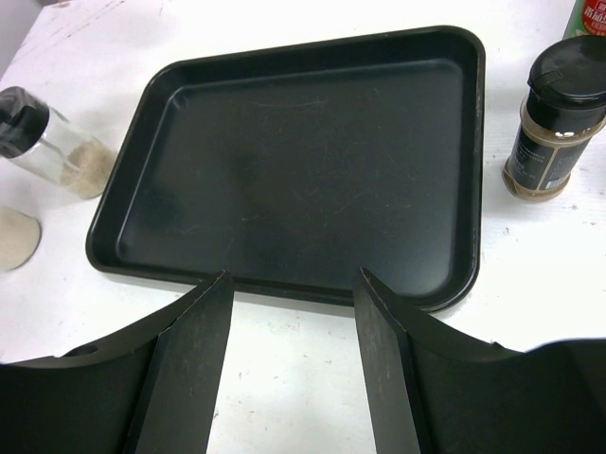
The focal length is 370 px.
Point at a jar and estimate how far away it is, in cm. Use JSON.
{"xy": [41, 142], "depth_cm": 33.4}
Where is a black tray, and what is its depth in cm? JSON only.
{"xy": [297, 165], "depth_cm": 33.2}
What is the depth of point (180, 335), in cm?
9.0
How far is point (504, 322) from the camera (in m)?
0.235
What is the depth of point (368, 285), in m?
0.121
